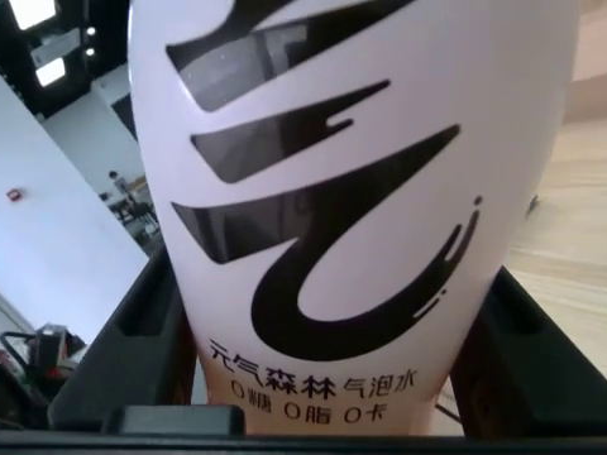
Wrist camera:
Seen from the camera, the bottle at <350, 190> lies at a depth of 55 millimetres.
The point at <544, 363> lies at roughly 75 millimetres from the camera.
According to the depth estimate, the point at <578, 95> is 606 millimetres from the camera.
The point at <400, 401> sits 79 millimetres from the camera.
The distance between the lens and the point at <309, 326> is 66 millimetres.
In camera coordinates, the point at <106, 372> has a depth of 71 millimetres.
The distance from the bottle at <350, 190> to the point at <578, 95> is 695 millimetres.
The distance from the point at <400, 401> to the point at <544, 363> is 26 millimetres.
